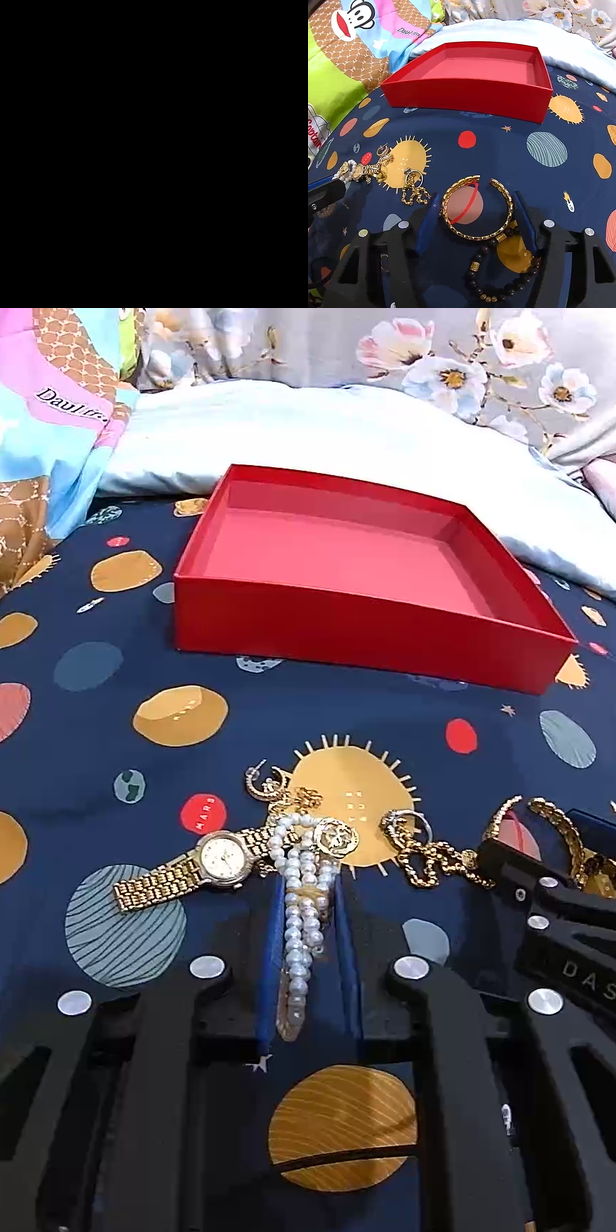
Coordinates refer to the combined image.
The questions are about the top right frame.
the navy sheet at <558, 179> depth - 11.8 cm.
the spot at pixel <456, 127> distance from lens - 17.1 cm.
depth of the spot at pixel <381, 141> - 18.1 cm.
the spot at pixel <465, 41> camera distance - 29.3 cm.
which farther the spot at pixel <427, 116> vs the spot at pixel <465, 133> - The spot at pixel <427, 116>.
